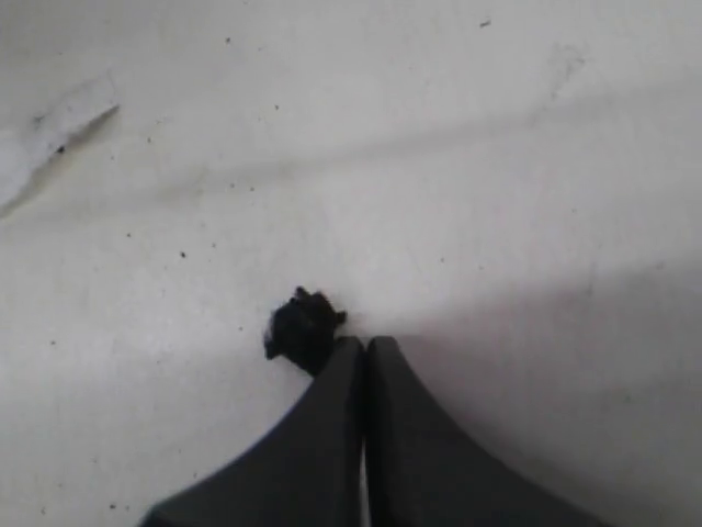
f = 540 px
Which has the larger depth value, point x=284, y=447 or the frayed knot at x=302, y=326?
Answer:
the frayed knot at x=302, y=326
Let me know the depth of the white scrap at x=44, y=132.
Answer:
about 14.2 cm
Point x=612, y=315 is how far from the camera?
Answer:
about 13.1 cm
